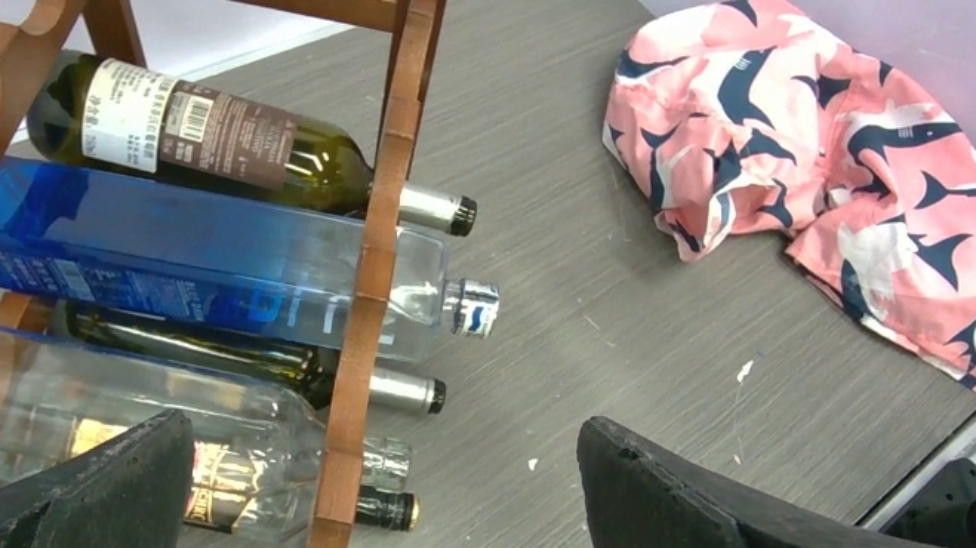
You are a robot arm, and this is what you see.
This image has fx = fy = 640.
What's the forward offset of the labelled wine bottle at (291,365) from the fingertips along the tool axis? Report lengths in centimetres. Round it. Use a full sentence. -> Looking down the gripper's axis, the fingertips are behind the labelled wine bottle at (291,365) by 18 cm.
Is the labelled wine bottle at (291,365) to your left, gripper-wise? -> Yes
